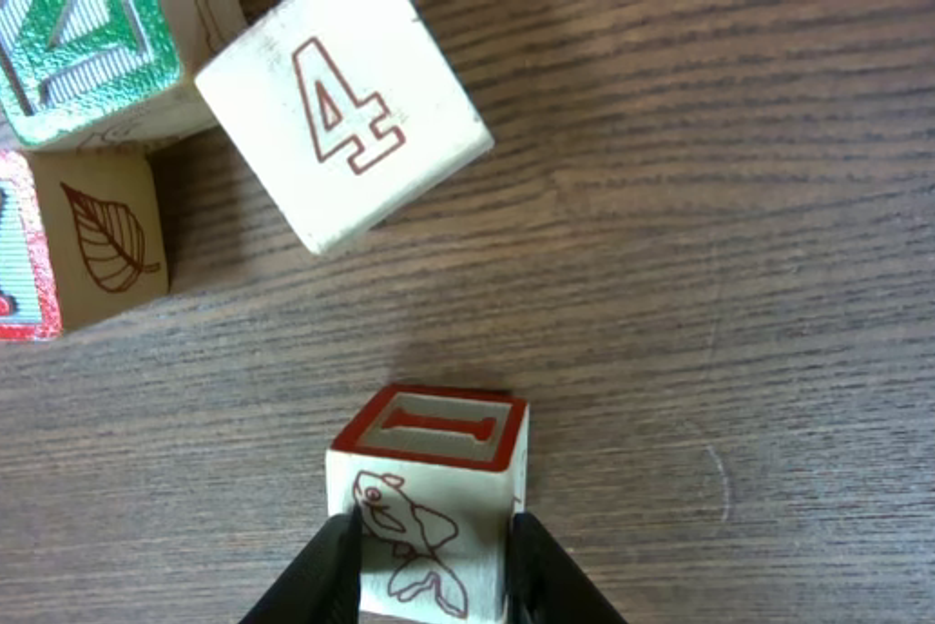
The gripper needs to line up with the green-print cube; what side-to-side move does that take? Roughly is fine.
5 centimetres to the left
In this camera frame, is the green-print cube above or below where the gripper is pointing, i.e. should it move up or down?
Up
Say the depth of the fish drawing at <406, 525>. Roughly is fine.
9 centimetres
